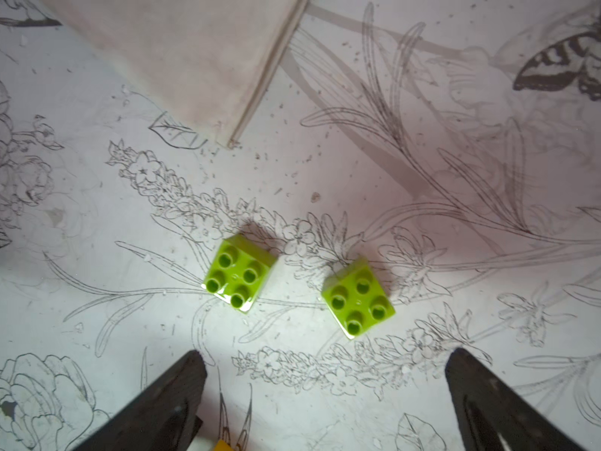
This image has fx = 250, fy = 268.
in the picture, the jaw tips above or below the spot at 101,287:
Below.
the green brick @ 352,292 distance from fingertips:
50 millimeters.
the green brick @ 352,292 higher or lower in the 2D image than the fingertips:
Higher.
